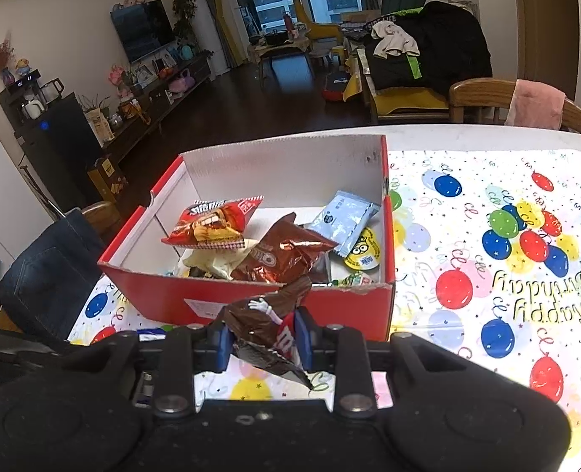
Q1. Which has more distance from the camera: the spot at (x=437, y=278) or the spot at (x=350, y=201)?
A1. the spot at (x=350, y=201)

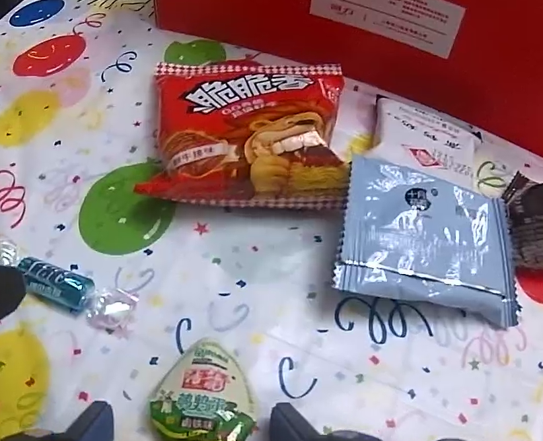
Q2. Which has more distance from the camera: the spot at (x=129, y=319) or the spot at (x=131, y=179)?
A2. the spot at (x=131, y=179)

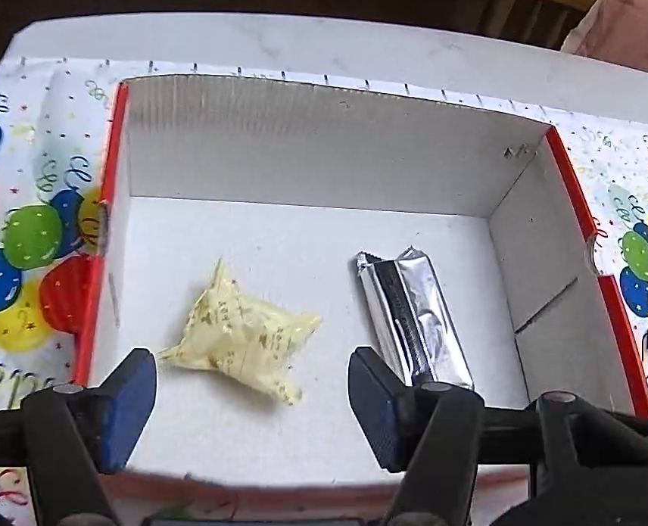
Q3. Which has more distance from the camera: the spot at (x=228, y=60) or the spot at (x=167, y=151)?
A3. the spot at (x=228, y=60)

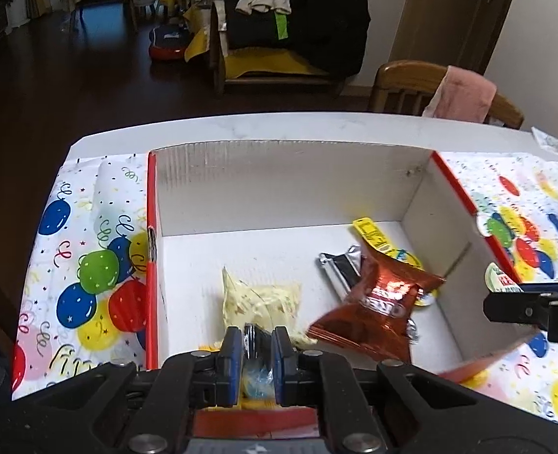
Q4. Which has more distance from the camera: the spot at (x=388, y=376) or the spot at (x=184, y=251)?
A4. the spot at (x=184, y=251)

